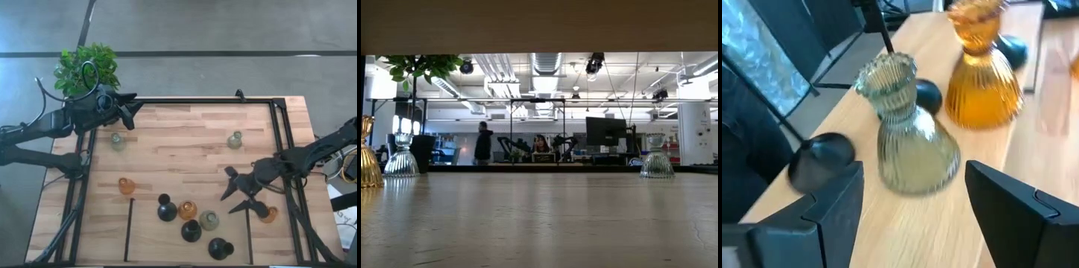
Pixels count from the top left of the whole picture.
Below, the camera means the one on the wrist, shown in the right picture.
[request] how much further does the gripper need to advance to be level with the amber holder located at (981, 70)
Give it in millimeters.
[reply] About 95 millimeters, forward only.
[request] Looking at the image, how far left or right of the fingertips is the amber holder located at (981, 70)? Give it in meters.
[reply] Estimate: 0.055 meters to the right.
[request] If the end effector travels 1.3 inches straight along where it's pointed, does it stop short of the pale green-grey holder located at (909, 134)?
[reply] Yes.
